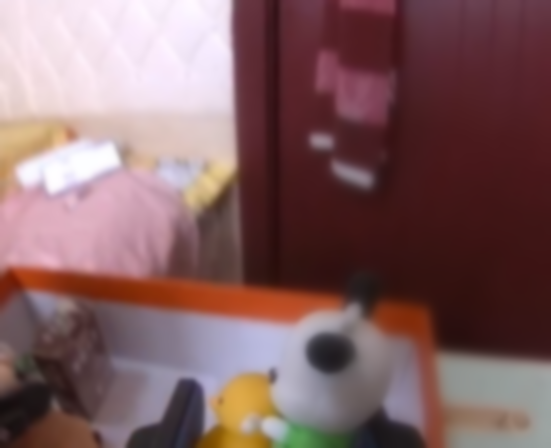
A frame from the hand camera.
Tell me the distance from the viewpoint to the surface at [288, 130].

707 millimetres

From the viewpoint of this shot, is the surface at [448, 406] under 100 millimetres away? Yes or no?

no

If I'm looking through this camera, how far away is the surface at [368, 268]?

760 millimetres

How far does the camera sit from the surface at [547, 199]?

588 millimetres

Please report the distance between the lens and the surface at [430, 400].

147 millimetres

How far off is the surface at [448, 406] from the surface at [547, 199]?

531 millimetres

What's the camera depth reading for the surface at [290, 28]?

630 millimetres

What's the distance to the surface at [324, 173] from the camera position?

717 millimetres

